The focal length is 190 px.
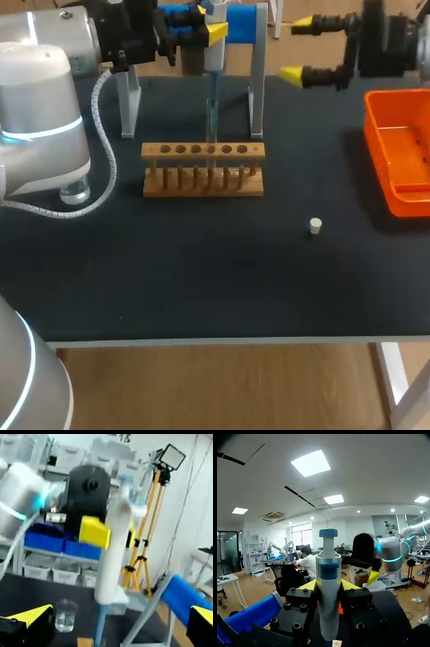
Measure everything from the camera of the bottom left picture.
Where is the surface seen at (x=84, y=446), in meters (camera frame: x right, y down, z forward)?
(-0.301, -1.210, 2.208)

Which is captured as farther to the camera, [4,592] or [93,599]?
[93,599]

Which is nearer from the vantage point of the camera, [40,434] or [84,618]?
[84,618]

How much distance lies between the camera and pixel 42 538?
1.831 metres

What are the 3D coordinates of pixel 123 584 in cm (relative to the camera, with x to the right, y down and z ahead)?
(18.9, 51.6, 215.7)

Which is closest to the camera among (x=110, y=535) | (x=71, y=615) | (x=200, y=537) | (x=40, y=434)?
(x=110, y=535)

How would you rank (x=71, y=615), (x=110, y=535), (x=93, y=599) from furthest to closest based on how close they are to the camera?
(x=93, y=599)
(x=71, y=615)
(x=110, y=535)

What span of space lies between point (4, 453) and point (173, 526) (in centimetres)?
241.4

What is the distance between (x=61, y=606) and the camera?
0.544 m

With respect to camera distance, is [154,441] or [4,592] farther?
[154,441]

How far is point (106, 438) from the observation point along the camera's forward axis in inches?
87.54

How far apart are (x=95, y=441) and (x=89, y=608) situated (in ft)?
7.087

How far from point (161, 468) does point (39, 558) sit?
1.736 metres

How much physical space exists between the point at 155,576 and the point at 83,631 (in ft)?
7.900

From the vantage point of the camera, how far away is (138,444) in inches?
90.61

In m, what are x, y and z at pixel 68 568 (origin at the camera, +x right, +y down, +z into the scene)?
(-0.478, 0.349, 2.316)

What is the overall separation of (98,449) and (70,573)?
1.559m

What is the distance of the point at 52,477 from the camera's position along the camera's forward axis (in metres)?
2.156

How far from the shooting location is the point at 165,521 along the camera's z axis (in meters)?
2.614

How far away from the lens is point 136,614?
2.337 feet

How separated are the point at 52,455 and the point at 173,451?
4.284 feet

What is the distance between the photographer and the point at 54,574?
6.466 feet

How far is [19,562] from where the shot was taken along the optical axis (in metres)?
1.898
